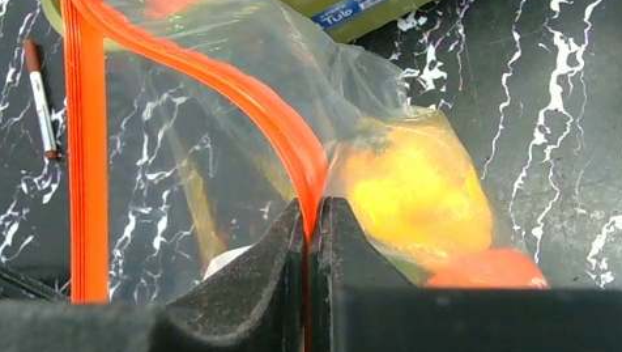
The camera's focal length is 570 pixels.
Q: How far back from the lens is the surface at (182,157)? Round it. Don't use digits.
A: fifty-two centimetres
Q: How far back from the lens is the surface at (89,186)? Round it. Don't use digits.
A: eighteen centimetres
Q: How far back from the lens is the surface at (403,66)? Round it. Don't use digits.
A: forty-six centimetres
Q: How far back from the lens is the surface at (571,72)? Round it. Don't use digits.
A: forty-one centimetres
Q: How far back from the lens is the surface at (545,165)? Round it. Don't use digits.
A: forty centimetres
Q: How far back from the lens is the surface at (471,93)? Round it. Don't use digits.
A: forty-three centimetres
